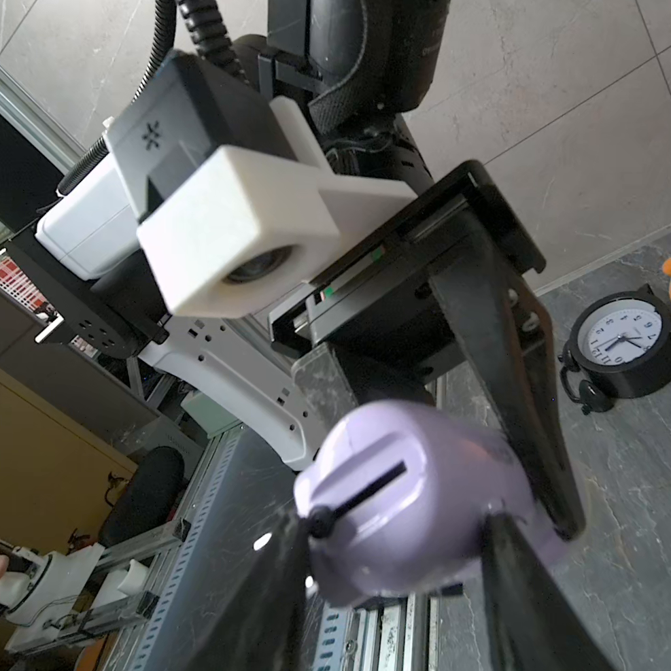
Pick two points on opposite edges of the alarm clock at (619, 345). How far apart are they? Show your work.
True size ≈ 10.9 cm
Endpoints: (600, 299), (641, 396)
Size in pixels = √((641 - 600)² + (396 - 299)²) = 105 px
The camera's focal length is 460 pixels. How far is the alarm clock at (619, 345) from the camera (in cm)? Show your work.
Depth = focal length × true size / size in pixels = 460 × 10.9 / 105 = 47.8 cm
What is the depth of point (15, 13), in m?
0.59
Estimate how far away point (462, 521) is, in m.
0.10
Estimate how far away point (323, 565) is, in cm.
9.9
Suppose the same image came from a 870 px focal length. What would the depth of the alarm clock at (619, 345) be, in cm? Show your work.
Depth = focal length × true size / size in pixels = 870 × 10.9 / 105 = 90.3 cm
